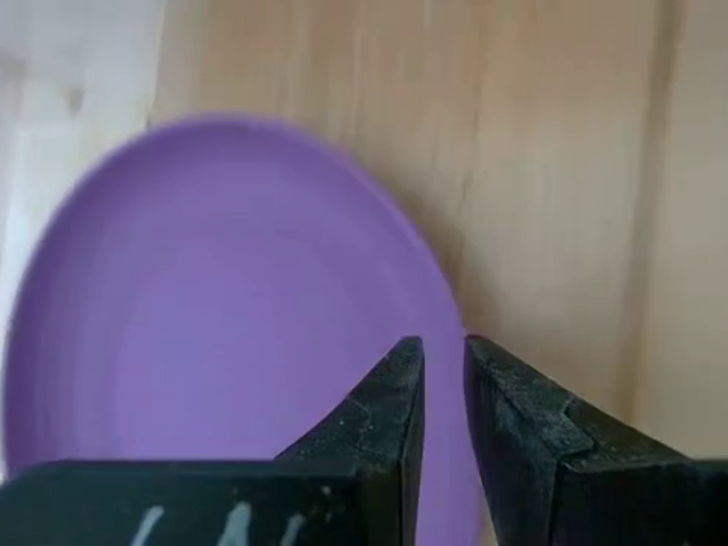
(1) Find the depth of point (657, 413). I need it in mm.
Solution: 132
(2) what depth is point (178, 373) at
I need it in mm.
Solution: 195
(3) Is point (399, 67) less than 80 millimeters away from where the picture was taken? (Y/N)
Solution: N
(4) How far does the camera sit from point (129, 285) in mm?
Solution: 205
